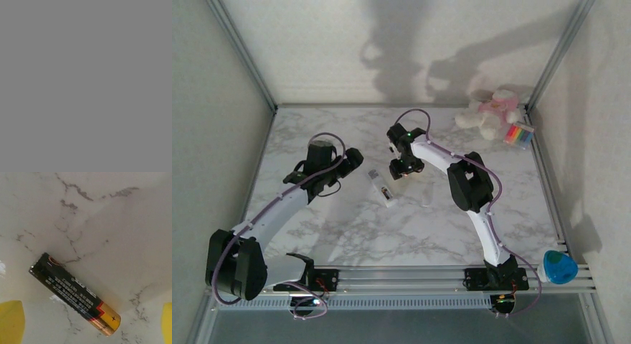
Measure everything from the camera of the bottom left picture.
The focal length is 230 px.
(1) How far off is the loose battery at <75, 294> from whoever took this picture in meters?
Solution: around 0.088 m
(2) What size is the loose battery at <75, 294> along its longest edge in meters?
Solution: around 0.042 m
